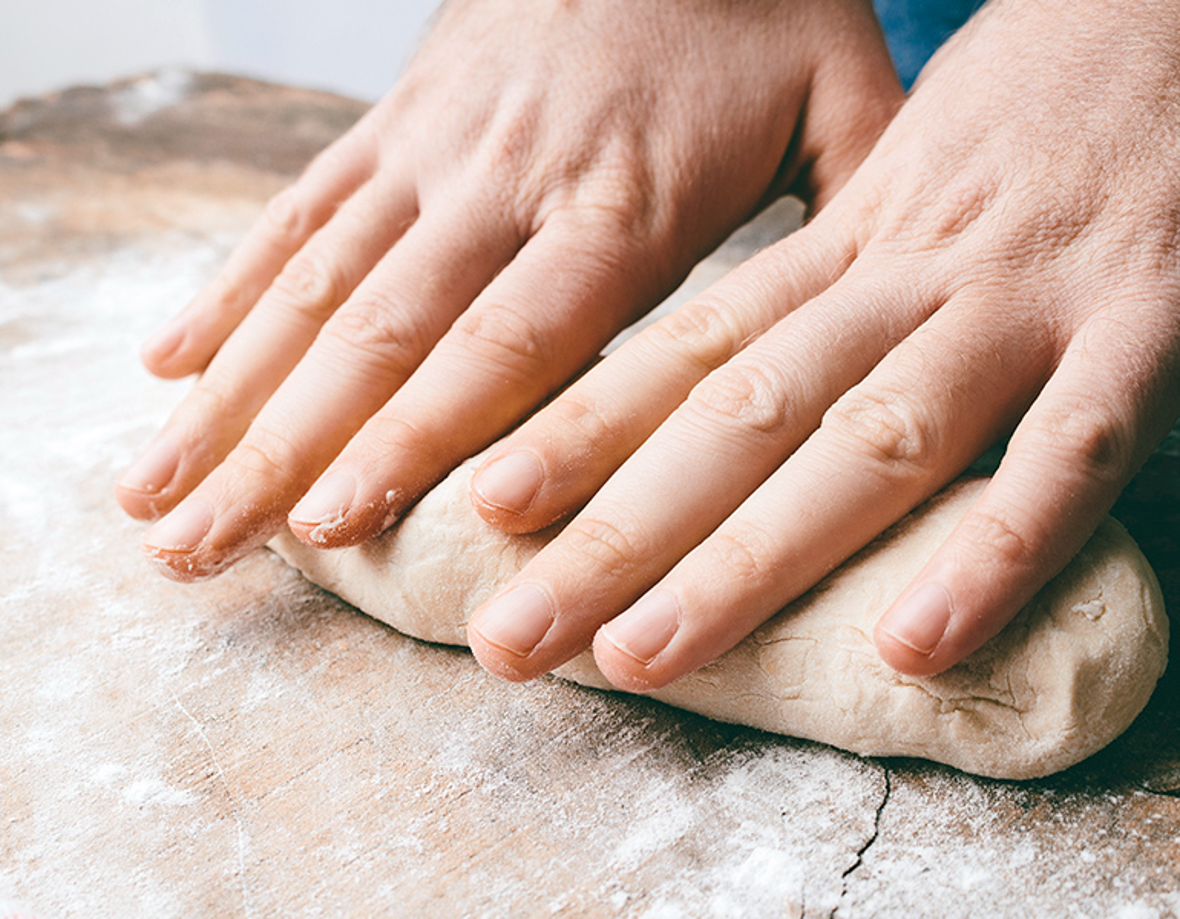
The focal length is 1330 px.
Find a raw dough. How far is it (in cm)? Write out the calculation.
Pixel: (826, 641)
Opposite edges: (275, 542), (1151, 683)
Size in pixels = sqrt((1151 - 275)**2 + (683 - 542)**2) = 887 px
Physical size ~ 17.0 cm
Distance from the camera = focal length * physical size / size in pixels = 1330 * 17.0 / 887 = 25.5 cm
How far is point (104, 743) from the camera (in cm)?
27.3
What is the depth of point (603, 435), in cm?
27.8
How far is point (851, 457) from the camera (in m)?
0.257
